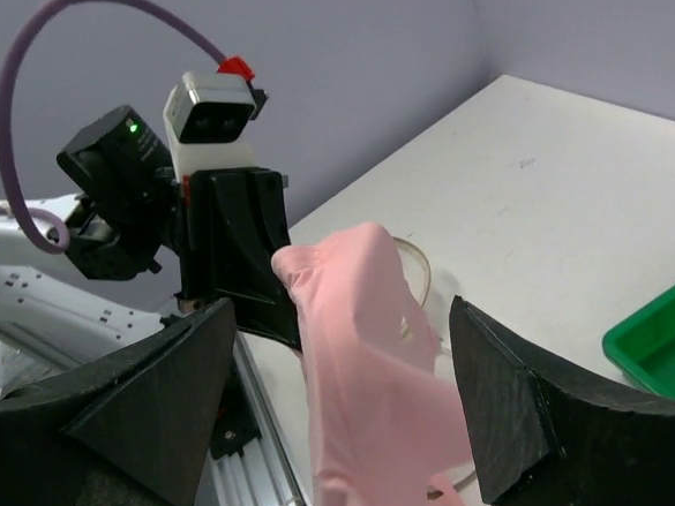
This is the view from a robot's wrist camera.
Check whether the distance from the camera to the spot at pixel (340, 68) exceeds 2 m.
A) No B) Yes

A) No

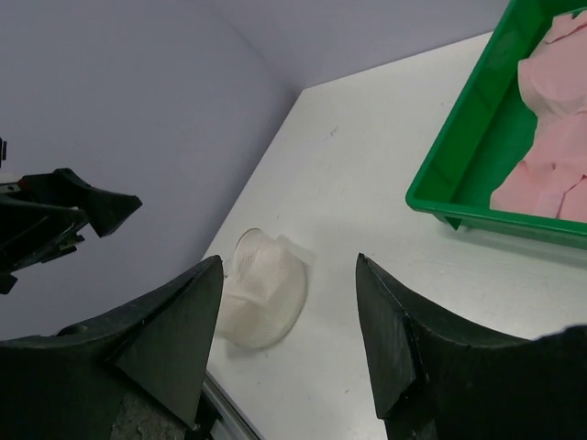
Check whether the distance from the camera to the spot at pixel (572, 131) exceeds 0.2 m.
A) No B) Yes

B) Yes

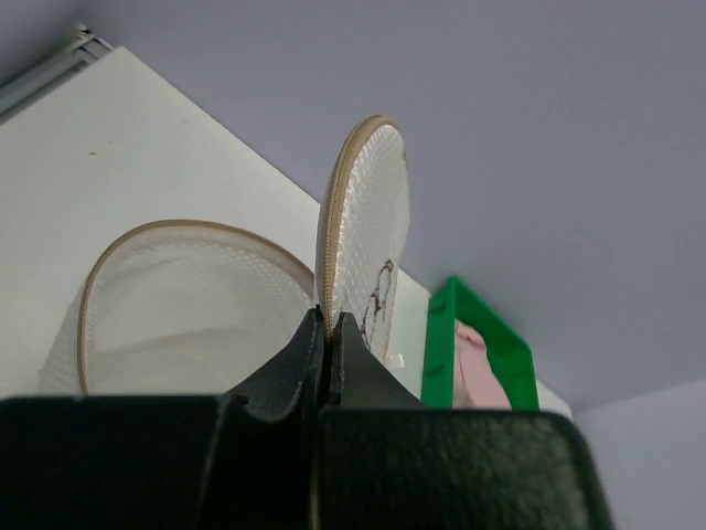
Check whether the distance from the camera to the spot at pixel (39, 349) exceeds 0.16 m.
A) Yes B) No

A) Yes

